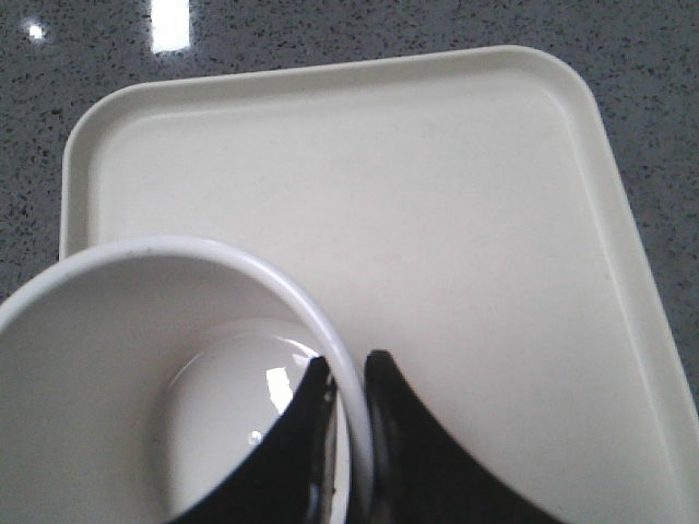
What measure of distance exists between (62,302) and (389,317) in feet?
0.393

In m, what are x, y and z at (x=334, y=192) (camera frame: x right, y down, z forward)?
(-0.005, -0.024, 0.227)

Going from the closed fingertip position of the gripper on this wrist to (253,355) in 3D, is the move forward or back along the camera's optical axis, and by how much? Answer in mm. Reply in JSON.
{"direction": "forward", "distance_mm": 59}

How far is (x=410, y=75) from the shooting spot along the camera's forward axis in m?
0.238

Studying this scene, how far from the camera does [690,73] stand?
9.85 inches

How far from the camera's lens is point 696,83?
0.249 metres

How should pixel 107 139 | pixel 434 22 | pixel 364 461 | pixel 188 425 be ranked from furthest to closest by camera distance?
pixel 434 22, pixel 107 139, pixel 188 425, pixel 364 461

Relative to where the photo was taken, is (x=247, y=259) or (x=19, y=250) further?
(x=19, y=250)

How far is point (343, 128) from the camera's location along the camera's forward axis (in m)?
0.237

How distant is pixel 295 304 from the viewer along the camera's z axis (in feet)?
0.386

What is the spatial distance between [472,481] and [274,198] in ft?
0.562

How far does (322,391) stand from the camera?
0.316 feet

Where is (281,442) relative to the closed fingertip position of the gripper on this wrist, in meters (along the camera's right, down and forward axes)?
(-0.013, -0.003, -0.036)

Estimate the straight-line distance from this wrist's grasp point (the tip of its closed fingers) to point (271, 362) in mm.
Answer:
64

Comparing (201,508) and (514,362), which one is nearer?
(201,508)

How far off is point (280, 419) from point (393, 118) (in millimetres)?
176

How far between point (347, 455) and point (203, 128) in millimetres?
179

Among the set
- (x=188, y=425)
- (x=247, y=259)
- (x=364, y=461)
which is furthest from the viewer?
(x=188, y=425)

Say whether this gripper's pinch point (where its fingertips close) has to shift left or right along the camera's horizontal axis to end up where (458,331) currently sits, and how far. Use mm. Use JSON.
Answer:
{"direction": "right", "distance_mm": 41}

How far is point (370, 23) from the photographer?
0.256m

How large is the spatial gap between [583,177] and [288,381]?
151 millimetres

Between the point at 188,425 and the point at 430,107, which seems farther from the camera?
the point at 430,107

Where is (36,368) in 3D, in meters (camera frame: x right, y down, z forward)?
(-0.074, 0.029, 0.130)

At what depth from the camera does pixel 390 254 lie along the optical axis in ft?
0.718

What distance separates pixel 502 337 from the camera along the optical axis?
0.209 m

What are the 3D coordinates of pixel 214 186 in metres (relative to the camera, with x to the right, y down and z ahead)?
(-0.056, -0.027, 0.227)

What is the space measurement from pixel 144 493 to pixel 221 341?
49mm
